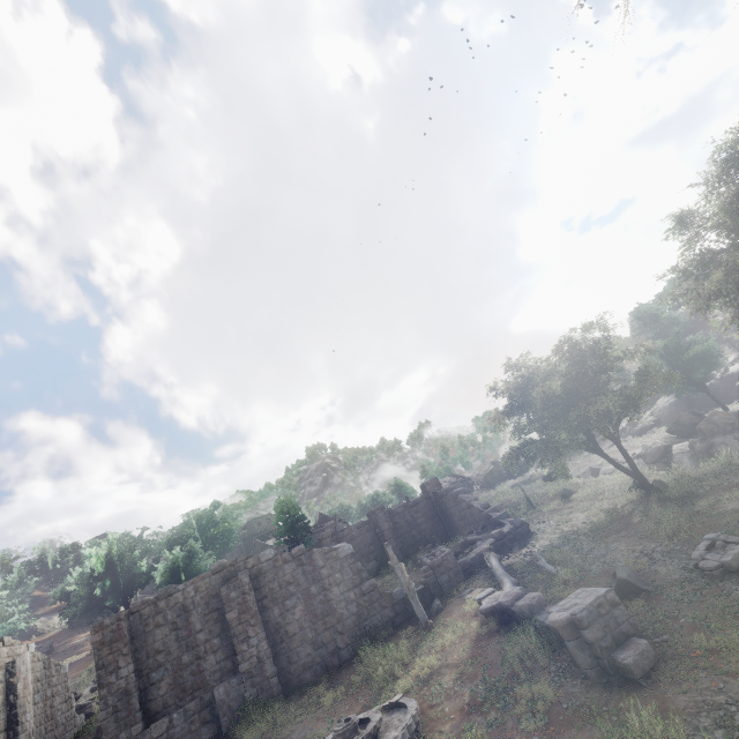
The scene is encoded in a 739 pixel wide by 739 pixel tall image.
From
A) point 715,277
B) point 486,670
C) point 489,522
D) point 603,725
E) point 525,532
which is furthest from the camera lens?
point 489,522

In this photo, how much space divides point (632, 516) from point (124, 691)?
22.5m

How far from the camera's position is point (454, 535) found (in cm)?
2772

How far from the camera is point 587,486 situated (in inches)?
1051

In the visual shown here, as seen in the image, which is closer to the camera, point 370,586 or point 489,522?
point 370,586

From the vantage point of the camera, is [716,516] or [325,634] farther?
[325,634]

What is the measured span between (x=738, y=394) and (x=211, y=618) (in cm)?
7521

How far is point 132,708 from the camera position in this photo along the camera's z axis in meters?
14.4

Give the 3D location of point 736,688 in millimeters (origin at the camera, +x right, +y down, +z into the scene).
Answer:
(7124, 6204, 7180)

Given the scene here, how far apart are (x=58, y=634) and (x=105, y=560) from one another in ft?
113

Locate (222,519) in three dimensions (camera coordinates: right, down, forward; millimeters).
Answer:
(-22474, 22827, 56406)

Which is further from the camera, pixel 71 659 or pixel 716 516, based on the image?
pixel 71 659

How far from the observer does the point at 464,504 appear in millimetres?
24391

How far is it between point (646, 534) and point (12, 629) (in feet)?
267

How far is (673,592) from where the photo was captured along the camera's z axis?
10.7 m

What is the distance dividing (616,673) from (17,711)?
24811 millimetres

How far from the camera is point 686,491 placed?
51.8 ft

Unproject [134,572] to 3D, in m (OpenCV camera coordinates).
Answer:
(-30.45, 26.26, 47.88)

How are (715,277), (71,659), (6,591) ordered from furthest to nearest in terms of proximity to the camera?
(6,591)
(71,659)
(715,277)

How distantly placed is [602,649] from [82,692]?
118 feet

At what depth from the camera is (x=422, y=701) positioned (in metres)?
11.3

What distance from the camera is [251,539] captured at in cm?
7481

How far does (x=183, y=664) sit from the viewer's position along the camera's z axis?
1543 cm
